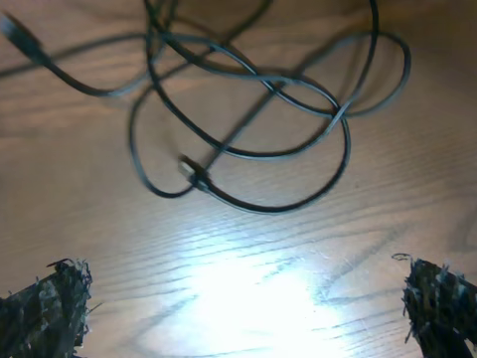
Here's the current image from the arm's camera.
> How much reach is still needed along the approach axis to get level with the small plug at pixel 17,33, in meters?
0.233 m along the approach axis.
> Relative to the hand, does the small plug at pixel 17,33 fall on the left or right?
Left, no doubt.
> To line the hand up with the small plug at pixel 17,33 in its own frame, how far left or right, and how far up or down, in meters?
Shift 0.195 m to the left and 0.070 m up.
